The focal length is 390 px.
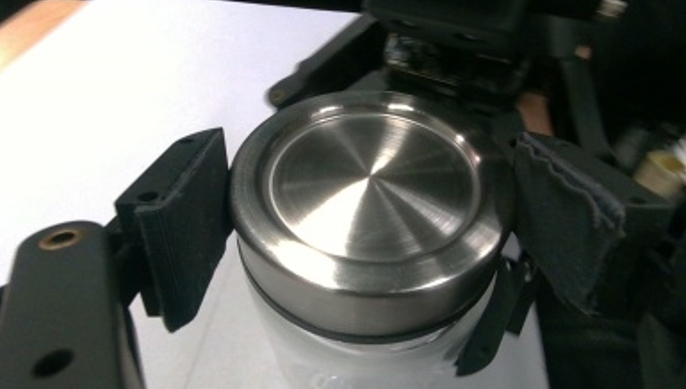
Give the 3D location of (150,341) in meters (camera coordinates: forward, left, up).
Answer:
(0.231, 0.115, -0.088)

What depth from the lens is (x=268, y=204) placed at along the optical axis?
95mm

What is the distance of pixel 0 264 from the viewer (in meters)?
0.260

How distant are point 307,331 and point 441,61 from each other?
0.098 meters

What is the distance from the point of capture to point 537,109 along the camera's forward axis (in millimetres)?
142

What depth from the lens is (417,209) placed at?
0.102 metres

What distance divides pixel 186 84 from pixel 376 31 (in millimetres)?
301

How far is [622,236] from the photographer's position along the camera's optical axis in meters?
0.069

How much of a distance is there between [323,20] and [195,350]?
410mm

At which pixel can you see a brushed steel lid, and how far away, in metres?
(373, 186), 0.107 metres

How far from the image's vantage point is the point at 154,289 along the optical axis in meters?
0.079

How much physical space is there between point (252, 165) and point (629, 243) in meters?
0.084

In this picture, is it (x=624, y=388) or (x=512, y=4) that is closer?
(x=512, y=4)

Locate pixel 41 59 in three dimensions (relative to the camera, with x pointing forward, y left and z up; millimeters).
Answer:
(416, 325, 145)

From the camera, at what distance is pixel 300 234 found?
98 mm

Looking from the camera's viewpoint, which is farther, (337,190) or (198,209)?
(337,190)

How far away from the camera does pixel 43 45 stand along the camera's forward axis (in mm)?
435

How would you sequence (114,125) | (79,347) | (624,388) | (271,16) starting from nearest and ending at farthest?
(79,347) → (624,388) → (114,125) → (271,16)
